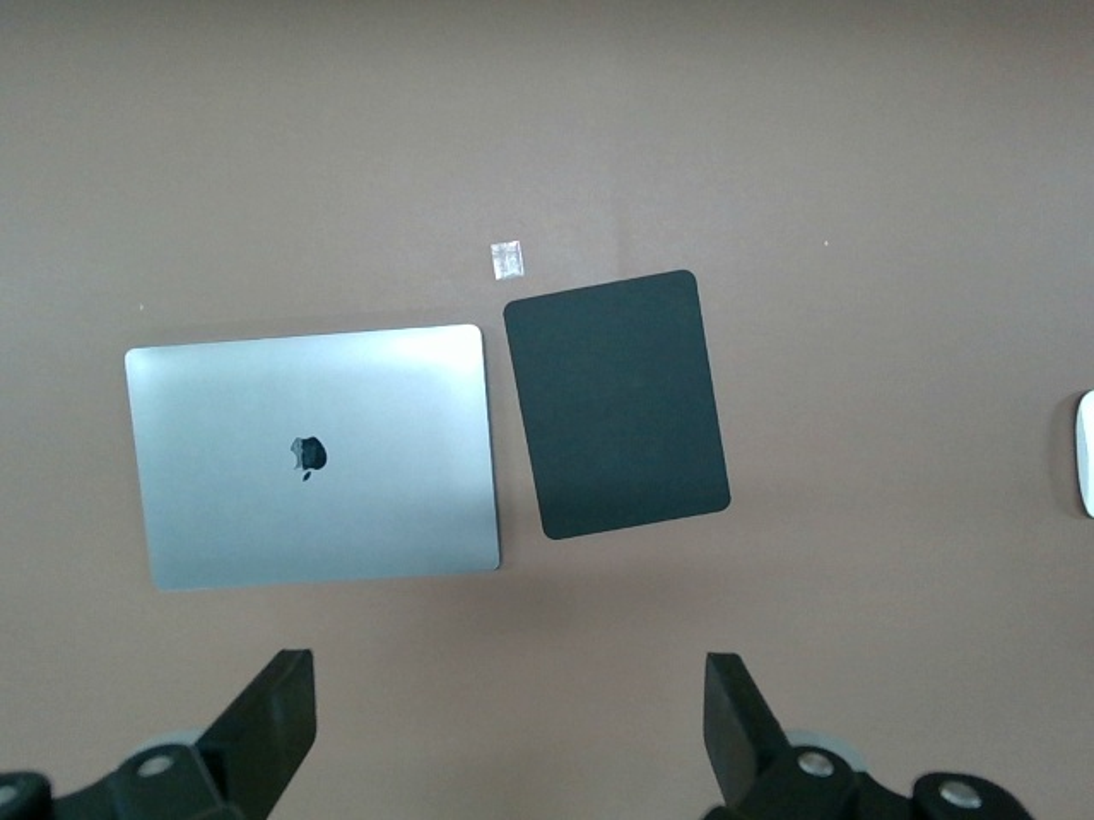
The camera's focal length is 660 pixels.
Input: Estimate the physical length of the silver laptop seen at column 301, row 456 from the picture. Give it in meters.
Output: Around 0.303 meters long.
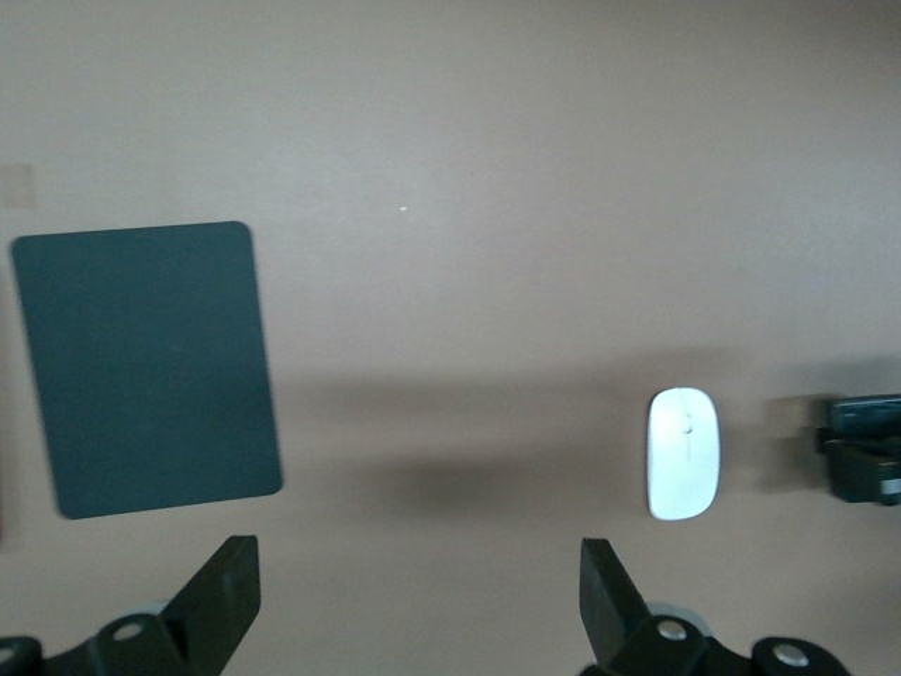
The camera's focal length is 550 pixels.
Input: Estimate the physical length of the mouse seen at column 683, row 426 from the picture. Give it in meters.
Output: Around 0.111 meters long.
